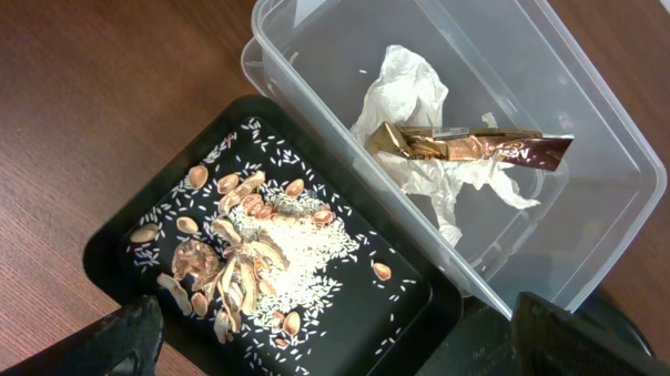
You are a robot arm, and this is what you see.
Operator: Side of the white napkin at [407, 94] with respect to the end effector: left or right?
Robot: Right.
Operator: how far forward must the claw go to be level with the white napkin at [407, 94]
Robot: 26.4 cm.
